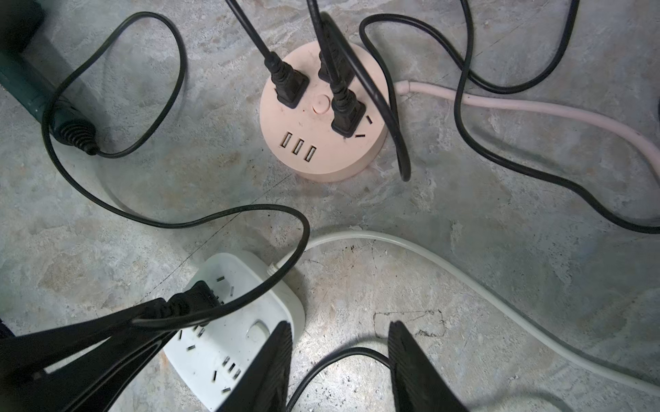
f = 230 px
### To keep away from the plug seen at (x=289, y=80), should the gripper head left or head right? Answer in JSON.
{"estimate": "right"}

### What camera-frame translation would place the round peach socket hub seen at (x=326, y=156) exactly where the plug seen at (x=289, y=80) is (left/right, up/down, forward/back)? I need it in centimetres. Use signs: + is right and up and forward. Answer in JSON.
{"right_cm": -2.7, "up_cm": 5.1, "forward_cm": -1.0}

